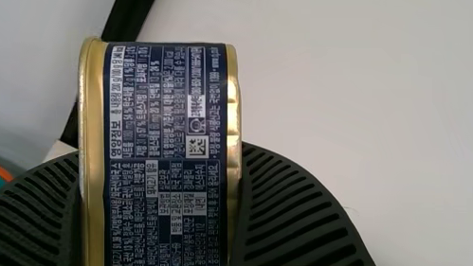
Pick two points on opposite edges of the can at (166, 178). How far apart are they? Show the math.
Physical size ≈ 4.6 cm
Opposite edges: (79, 180), (240, 177)
Size in pixels = sqrt((240 - 79)^2 + (180 - 177)^2) = 161 px
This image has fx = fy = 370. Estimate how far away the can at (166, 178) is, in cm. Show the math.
Depth = focal length * physical size / size in pixels = 370 * 4.6 / 161 = 10.6 cm
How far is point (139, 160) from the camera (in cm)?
10.5
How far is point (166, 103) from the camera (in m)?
0.104
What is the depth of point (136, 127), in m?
0.104
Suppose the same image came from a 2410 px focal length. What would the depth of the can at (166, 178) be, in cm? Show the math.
Depth = focal length * physical size / size in pixels = 2410 * 4.6 / 161 = 68.9 cm
